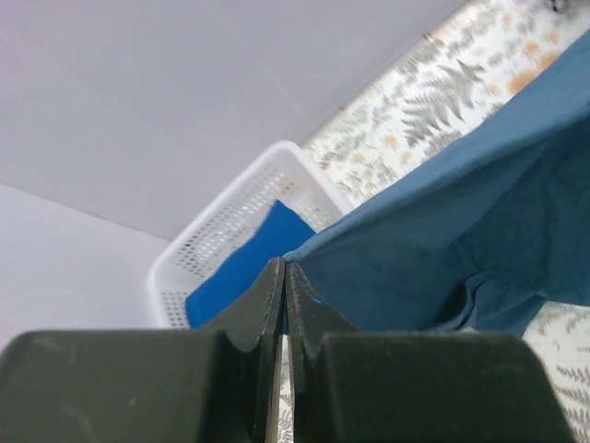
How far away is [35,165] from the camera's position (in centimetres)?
52.2

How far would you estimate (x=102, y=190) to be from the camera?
600 mm

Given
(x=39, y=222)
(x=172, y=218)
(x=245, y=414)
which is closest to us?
(x=245, y=414)

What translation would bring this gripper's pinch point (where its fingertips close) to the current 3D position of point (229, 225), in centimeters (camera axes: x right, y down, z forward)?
(-10.2, -1.7, 49.0)

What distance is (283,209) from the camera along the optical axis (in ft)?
1.89

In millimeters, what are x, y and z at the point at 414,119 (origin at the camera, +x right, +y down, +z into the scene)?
(199, -166, 567)

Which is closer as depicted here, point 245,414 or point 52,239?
point 245,414

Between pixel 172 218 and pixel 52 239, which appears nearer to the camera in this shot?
pixel 52 239

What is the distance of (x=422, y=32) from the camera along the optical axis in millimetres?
614

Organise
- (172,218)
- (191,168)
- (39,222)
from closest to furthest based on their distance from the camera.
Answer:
(39,222), (191,168), (172,218)

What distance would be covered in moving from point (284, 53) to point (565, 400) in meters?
0.56

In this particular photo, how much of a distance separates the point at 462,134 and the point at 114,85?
1.613ft

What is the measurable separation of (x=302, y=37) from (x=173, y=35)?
190 mm

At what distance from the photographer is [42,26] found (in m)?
0.41

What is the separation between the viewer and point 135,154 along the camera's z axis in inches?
22.68

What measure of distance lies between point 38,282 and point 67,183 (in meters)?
0.17

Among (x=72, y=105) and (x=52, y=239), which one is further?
(x=52, y=239)

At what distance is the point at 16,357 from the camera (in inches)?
1.30

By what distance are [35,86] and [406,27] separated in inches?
21.95

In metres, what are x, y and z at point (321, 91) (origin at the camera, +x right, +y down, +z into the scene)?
(0.057, -0.228, 0.618)

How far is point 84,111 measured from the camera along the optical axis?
0.49m

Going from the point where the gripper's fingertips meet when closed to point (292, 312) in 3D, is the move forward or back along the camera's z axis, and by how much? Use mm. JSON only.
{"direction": "back", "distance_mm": 57}

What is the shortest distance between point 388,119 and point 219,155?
0.29 meters

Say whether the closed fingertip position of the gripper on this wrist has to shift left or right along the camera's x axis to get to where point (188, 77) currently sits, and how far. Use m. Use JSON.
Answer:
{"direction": "left", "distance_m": 0.142}

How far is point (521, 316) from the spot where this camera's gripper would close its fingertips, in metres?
0.36

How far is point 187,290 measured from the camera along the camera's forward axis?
2.132ft

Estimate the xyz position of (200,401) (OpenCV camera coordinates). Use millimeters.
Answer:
(-7, 15, 31)
